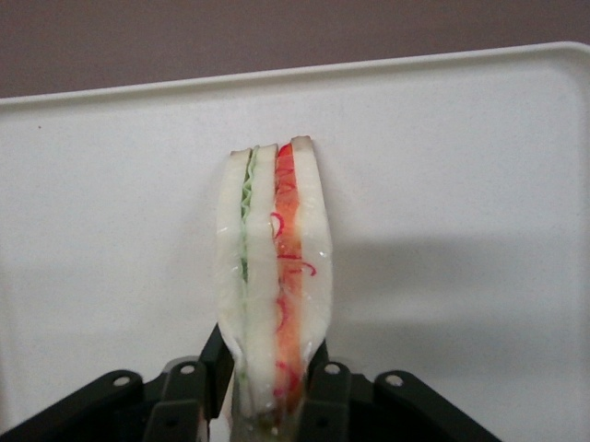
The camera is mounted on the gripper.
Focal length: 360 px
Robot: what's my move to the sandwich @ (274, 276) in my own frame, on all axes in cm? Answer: 0.3 cm to the right; 3.8 cm up; 2.4 cm back
